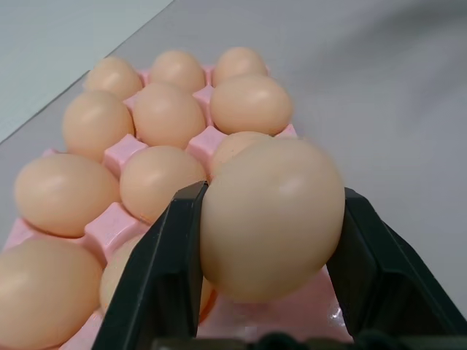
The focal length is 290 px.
What's the z-distance of the tan-orange egg located at x=274, y=200 from the camera? Use cm. Roughly is fine.
Approx. 7 cm
Before the grasp: does the tan-orange egg located at x=274, y=200 fit within a 8 cm grip aperture?
Yes
